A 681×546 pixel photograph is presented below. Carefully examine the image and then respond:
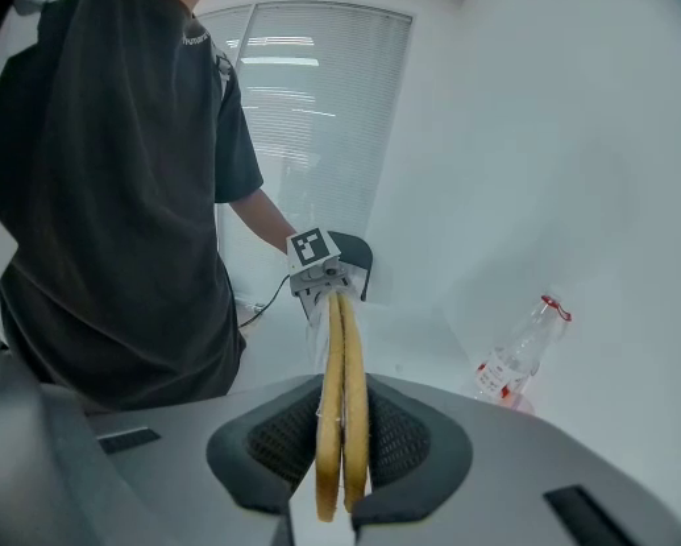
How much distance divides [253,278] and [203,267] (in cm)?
161.4

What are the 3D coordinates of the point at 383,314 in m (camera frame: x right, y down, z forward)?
(0.144, 0.138, 0.641)

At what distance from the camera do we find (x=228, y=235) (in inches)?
61.50

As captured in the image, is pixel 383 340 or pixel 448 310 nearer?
pixel 383 340

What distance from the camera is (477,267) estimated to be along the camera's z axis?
52.8 centimetres

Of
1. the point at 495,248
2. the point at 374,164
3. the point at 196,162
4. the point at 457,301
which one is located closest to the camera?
the point at 196,162

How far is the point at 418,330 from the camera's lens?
0.594 meters

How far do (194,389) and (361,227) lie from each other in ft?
4.317

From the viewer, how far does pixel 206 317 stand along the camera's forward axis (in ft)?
0.696

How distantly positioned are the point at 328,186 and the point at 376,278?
731 mm

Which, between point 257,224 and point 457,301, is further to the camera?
point 457,301

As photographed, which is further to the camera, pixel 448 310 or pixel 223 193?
pixel 448 310

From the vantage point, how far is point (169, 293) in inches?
6.25

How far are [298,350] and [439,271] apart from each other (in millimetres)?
608

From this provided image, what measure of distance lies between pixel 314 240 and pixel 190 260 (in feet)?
0.608

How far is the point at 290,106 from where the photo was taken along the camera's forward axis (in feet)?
3.582

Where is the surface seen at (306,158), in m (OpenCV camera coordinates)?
(-0.234, -0.773, 1.235)

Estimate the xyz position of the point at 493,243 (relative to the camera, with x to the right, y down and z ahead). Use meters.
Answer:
(0.427, -0.084, 0.471)

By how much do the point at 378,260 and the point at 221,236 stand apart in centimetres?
133.6

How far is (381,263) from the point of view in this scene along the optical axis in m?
1.378

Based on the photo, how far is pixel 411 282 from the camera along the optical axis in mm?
972

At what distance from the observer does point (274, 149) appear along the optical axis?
1232mm

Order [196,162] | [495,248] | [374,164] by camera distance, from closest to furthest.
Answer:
[196,162] → [495,248] → [374,164]
